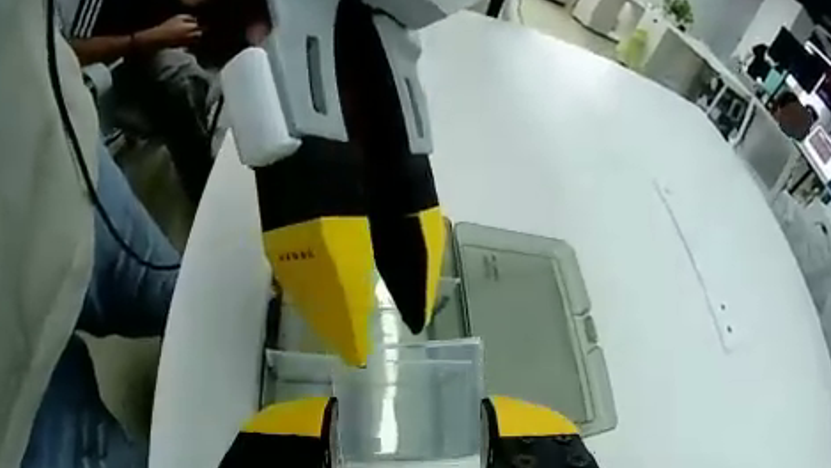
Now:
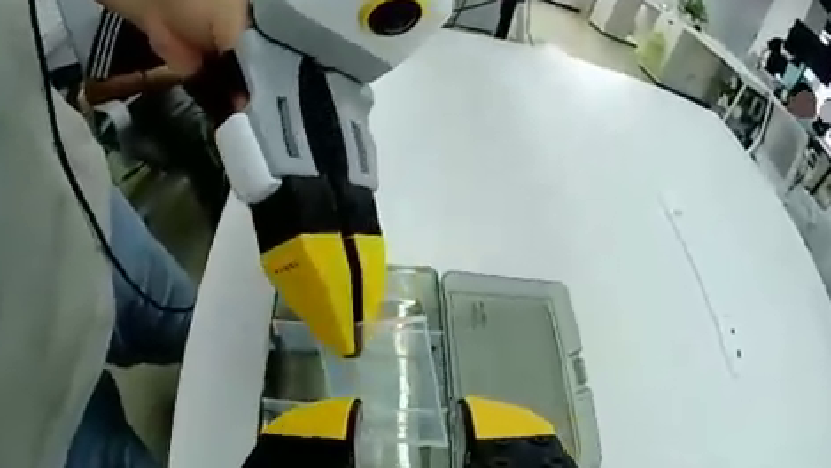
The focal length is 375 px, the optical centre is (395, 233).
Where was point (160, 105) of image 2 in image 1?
[146, 68]
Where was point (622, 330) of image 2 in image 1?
[624, 296]
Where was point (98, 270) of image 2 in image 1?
[80, 213]
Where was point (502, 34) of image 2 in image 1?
[494, 17]
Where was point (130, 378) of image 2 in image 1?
[102, 355]
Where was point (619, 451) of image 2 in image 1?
[632, 420]
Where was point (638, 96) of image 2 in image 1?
[627, 83]
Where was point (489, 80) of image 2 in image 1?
[485, 53]
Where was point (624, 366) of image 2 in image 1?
[627, 330]
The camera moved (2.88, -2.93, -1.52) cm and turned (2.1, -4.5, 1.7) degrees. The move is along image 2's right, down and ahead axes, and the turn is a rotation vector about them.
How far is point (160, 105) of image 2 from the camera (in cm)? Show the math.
In image 1: (146, 68)
Lens distortion: too large to triangulate
Depth ≈ 77.9 cm
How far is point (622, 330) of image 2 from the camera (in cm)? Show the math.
In image 1: (624, 296)
Lens distortion: too large to triangulate
Depth ≈ 31.5 cm
